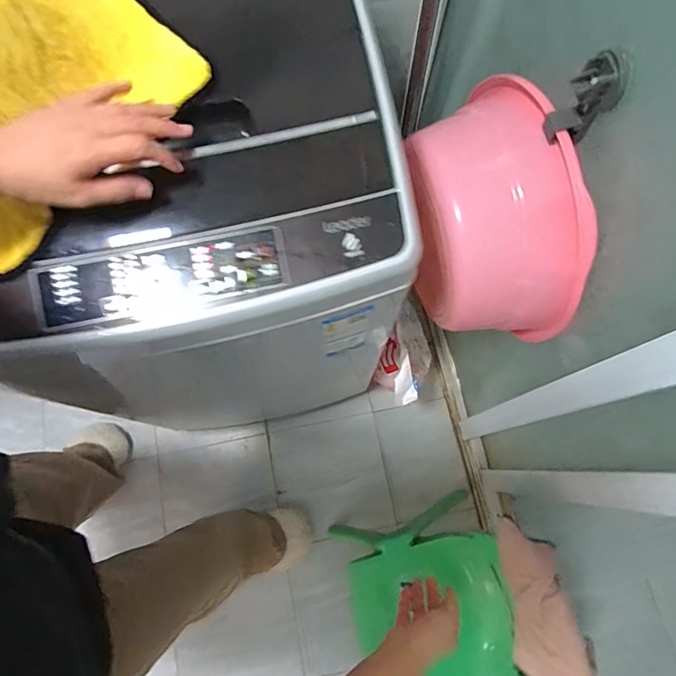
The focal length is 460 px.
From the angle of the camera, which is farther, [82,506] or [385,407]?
[385,407]

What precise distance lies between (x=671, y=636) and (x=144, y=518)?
49.81 inches

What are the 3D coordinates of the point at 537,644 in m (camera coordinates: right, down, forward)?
(0.311, 0.478, 0.716)

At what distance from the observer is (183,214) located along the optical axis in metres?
0.452

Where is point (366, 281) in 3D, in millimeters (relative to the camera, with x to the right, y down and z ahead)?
(30, -59, 475)

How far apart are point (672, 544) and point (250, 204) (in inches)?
48.34

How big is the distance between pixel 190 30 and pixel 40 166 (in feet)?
0.925

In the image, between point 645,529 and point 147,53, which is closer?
point 147,53

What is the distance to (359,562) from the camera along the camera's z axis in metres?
0.935

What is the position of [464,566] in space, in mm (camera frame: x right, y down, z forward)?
(231, 417, 839)

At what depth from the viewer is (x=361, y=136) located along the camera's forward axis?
1.546 feet

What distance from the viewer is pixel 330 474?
47.87 inches

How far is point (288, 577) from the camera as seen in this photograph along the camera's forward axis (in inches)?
44.09

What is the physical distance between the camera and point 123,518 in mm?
1152

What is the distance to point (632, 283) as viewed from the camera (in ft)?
1.721

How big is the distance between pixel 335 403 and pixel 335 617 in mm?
521

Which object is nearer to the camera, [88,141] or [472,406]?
[88,141]

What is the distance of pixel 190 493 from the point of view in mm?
1168

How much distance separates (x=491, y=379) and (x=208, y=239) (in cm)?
92.6

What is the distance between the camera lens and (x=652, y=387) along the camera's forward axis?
19.21 inches

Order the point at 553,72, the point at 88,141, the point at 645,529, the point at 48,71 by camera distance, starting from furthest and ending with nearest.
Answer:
1. the point at 645,529
2. the point at 553,72
3. the point at 48,71
4. the point at 88,141

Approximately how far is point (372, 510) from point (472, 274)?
78.2 cm

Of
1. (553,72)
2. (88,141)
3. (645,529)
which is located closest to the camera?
(88,141)
